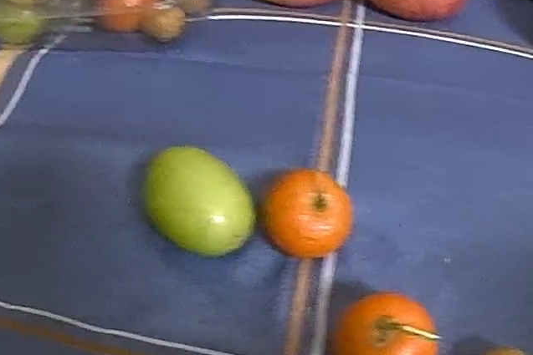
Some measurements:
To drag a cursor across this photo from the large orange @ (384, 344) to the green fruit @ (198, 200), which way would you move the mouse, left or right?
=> left
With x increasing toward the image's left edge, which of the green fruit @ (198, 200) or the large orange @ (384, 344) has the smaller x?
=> the large orange
